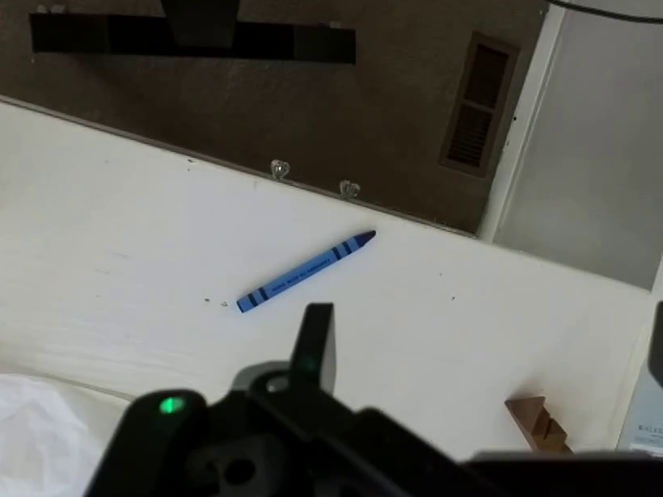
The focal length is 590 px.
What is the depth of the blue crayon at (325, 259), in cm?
32.5
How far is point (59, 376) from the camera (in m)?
0.31
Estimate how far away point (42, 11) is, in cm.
115.7
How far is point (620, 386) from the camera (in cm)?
40.7
